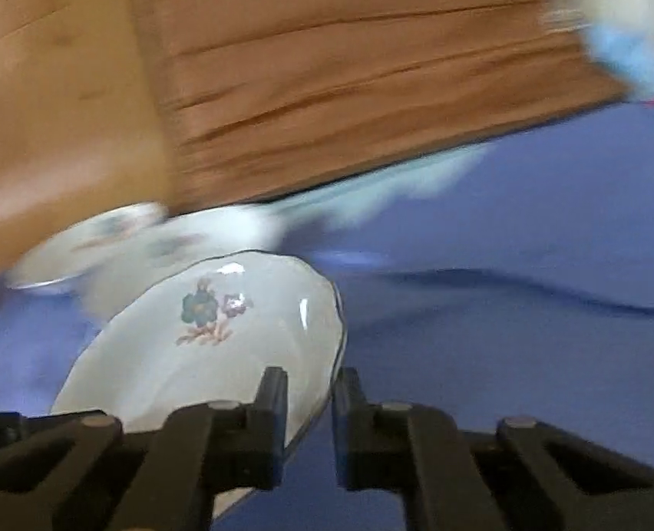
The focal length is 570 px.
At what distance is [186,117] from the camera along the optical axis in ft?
1.48

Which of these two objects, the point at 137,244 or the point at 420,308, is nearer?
the point at 420,308

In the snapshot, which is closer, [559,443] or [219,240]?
[559,443]

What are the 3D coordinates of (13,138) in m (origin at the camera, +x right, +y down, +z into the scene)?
(-0.282, -0.113, 0.451)

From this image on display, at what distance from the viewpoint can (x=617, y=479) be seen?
70mm

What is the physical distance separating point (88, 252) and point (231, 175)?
12.7 centimetres

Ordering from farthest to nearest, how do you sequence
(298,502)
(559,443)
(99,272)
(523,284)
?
(99,272)
(523,284)
(298,502)
(559,443)

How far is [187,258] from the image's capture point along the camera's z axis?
0.35 metres

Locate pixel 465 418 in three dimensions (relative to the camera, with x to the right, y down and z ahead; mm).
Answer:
(48, 53, 190)

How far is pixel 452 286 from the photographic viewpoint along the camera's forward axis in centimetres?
25.0

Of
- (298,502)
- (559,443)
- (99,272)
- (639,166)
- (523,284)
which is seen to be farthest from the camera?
(99,272)

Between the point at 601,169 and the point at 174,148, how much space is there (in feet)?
1.10

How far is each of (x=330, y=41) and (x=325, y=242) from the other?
0.20 meters

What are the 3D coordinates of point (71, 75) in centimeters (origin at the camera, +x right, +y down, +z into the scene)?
(-21.7, -16.1, 43.3)

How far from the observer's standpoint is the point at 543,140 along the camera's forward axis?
34.6 centimetres

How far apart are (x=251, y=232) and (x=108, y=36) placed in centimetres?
23.7

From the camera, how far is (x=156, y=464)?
75 millimetres

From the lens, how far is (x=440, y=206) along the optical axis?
0.32 m

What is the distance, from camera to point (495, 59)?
439 mm

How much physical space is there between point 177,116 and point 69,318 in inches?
7.85

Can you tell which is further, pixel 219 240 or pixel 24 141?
pixel 24 141

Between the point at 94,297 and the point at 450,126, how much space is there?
0.26 meters

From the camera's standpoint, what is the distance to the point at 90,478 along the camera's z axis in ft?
0.23
